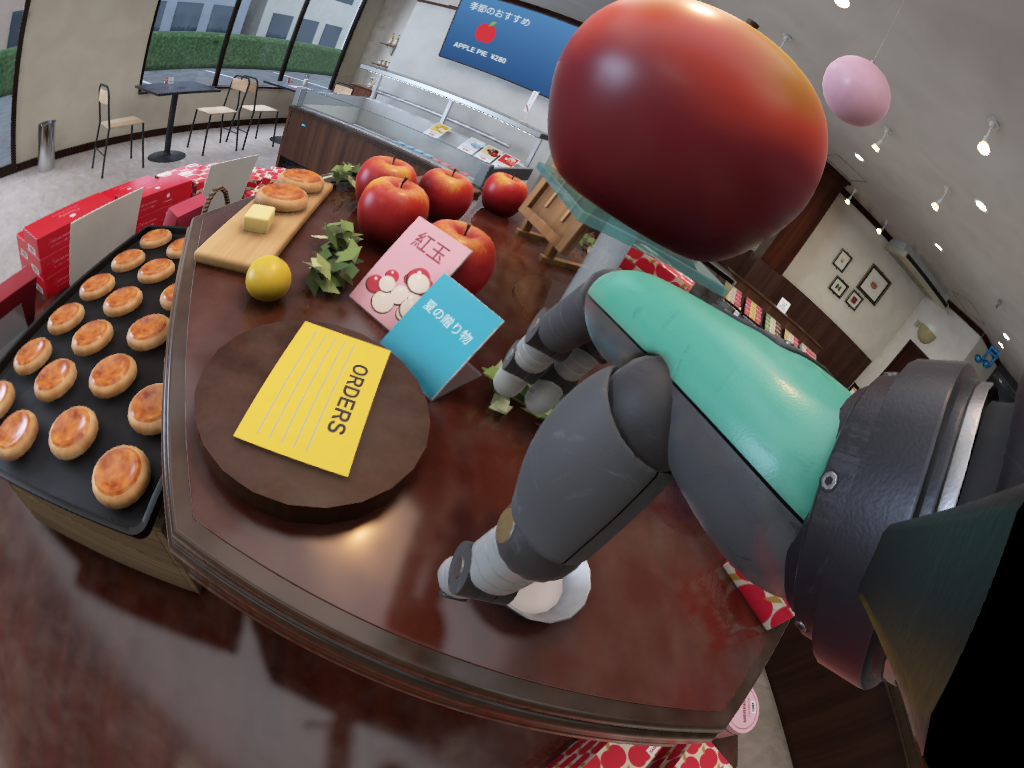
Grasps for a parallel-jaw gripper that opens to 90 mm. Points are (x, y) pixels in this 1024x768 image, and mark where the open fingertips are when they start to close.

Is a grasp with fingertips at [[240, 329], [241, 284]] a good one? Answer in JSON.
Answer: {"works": false, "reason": "slips"}

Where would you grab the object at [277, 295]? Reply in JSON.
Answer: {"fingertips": [[237, 297], [295, 285]]}

